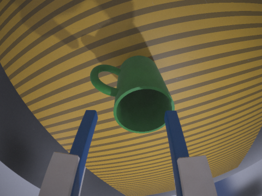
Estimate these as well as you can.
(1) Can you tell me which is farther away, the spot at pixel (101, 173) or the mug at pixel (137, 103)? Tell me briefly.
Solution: the spot at pixel (101, 173)
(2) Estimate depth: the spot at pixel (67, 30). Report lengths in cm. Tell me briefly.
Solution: Depth: 17.7 centimetres.
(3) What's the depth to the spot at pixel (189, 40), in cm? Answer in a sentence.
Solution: Its depth is about 18.9 centimetres.
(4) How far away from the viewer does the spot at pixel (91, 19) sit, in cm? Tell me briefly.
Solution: Close to 17.1 centimetres.
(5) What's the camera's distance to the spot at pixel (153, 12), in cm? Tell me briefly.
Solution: 16.7 centimetres from the camera.
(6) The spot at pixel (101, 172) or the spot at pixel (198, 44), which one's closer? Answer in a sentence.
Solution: The closer one is the spot at pixel (198, 44).
